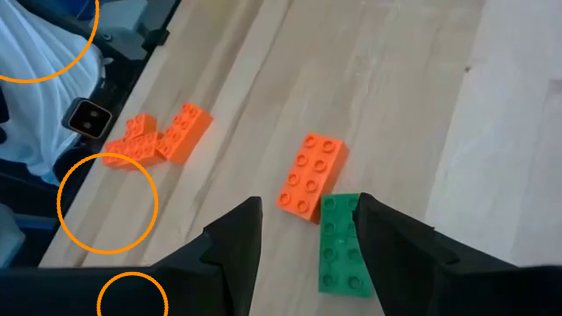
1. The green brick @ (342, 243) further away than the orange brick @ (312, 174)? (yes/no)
No.
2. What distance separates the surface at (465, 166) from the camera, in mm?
183 mm.
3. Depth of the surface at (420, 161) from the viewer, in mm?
197 mm.
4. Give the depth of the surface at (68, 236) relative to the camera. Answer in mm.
365 mm.
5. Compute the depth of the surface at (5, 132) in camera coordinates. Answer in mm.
605 mm.
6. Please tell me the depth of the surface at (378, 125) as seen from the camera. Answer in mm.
221 mm.
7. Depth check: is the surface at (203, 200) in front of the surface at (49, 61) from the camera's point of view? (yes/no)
Yes.
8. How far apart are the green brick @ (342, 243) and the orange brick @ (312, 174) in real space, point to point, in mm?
54 mm.
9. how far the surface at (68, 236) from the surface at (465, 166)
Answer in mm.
447 mm.
